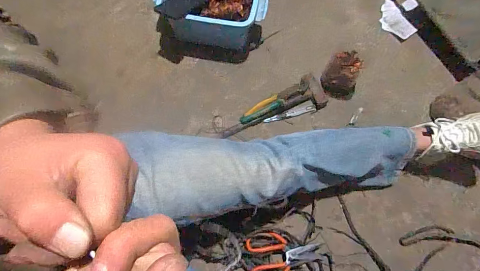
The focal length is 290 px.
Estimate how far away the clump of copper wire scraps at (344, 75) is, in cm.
80.6
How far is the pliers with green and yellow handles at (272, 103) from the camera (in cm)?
82.0
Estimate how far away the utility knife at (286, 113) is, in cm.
83.0
